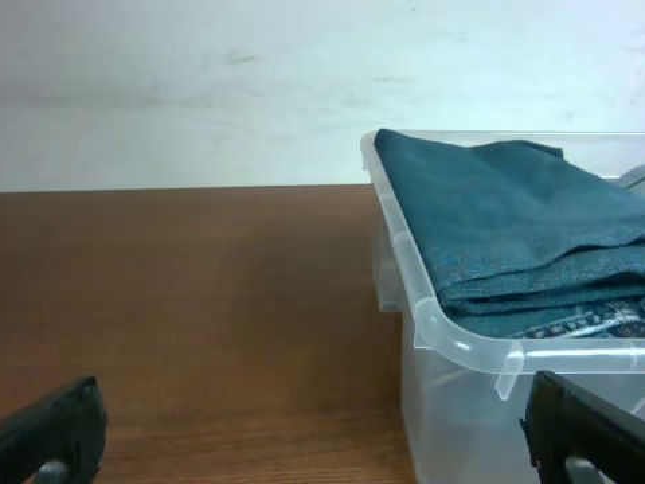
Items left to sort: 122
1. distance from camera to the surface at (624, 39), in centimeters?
57.1 centimetres
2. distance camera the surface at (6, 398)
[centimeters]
29.9 centimetres
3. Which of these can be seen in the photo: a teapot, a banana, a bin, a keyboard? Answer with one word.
Bin
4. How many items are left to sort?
There are 122 items left to sort.
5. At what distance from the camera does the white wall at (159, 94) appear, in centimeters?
56.5 centimetres
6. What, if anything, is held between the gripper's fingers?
Nothing, the gripper is empty
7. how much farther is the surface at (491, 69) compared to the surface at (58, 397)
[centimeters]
49.8 centimetres
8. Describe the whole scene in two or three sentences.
A clear plastic bin with folded teal fabric inside stands on the right of a brown wood-grain surface. A pale, slightly marked wall or panel fills the background. Two black gripper fingers show at the lower left and lower right edges.
